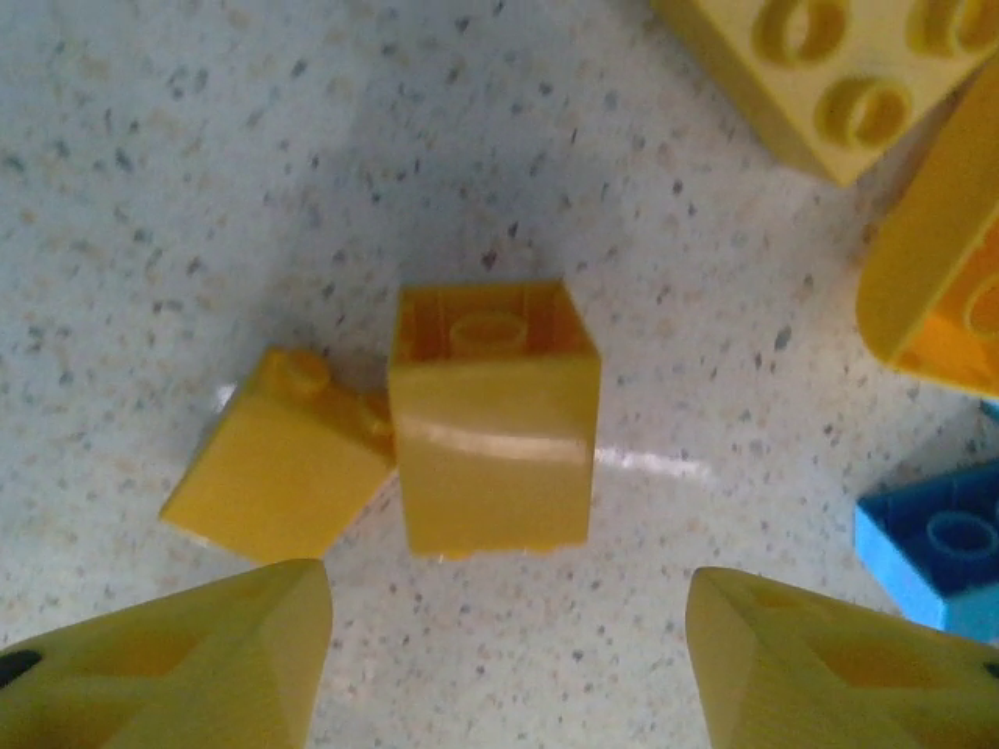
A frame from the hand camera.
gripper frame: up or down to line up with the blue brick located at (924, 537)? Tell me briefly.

Shift down.

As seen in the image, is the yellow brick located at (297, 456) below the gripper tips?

No.

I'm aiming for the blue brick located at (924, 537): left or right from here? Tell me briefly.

Right, that's it.

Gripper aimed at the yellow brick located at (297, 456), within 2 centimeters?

No

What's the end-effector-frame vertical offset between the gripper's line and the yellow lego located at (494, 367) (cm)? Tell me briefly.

Offset is 3.3 centimeters up.

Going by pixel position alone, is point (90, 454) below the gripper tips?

No.

